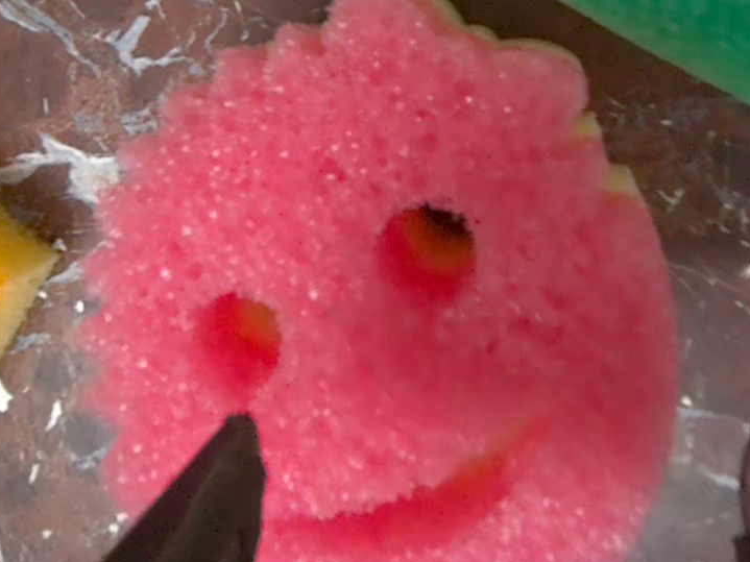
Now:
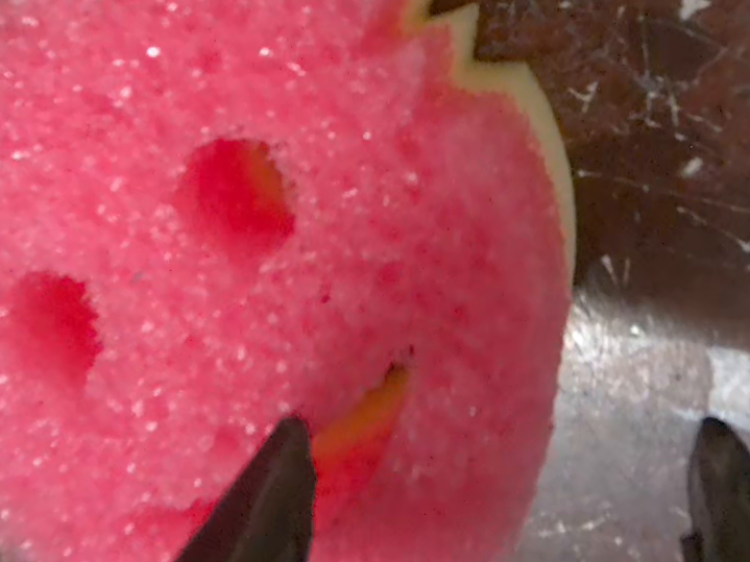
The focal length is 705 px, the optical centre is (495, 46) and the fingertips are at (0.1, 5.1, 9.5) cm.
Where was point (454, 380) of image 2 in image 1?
[591, 430]
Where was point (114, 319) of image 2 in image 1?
[297, 345]
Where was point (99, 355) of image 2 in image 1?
[276, 374]
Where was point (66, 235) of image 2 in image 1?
[268, 267]
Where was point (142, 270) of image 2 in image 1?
[332, 306]
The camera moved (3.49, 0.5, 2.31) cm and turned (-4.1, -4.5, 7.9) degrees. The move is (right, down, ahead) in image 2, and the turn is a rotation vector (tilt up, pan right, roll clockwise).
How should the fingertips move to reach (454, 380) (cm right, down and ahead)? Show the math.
Same point in image 1: (591, 430)
Lens distortion: small
Without the rotation = (591, 430) rotated by (4.1, 4.5, -7.9) degrees = (691, 353)
Shift in x = 691 - 454 = 237 px
Pixels from centre = 691 - 495 = 196 px
Depth = (focal length · move right - pixels from centre · move ahead) / shift = (705 · 3.49 - 196 · 2.31) / 237 = (2460.45 - 452.76) / 237 = 2007.69 / 237 = 8.5 cm
Right of the camera ≈ -0.5 cm
Down from the camera ≈ 3.8 cm
Offset = (right, down, depth) - fingertips = (-0.5, 3.8, 8.5) - (0.1, 5.1, 9.5) = (-0.6, -1.3, -1.0) cm
Between the fingers? maybe
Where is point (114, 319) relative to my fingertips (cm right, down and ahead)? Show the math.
Same point in image 1: (297, 345)
Lens distortion: small
Without the rotation = (297, 345) rotated by (4.1, 4.5, -7.9) degrees = (397, 302)
Shift in x = 397 - 114 = 283 px
Pixels from centre = 397 - 495 = -98 px
Depth = (focal length · move right - pixels from centre · move ahead) / shift = (705 · 3.49 - (-98) · 2.31) / 283 = (2460.45 - (-226.38)) / 283 = 2686.83 / 283 = 9.5 cm
Right of the camera ≈ -5.1 cm
Down from the camera ≈ 3.4 cm
Offset = (right, down, depth) - fingertips = (-5.1, 3.4, 9.5) - (0.1, 5.1, 9.5) = (-5.2, -1.7, 0.0) cm
Between the fingers? no
